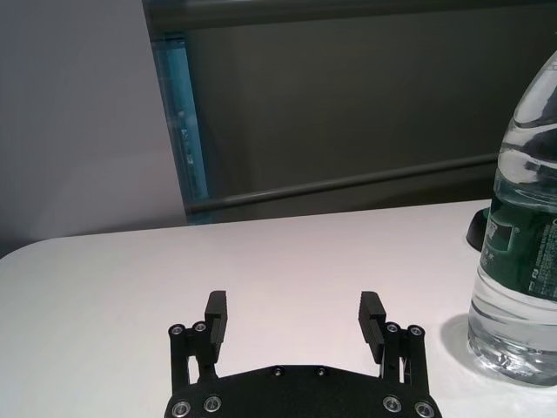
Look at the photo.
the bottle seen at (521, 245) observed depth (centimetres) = 18
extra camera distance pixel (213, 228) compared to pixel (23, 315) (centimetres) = 16
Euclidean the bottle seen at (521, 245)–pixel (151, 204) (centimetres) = 49
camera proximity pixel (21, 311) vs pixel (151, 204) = pixel (21, 311)
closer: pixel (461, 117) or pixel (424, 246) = pixel (424, 246)
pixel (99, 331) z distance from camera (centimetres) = 31
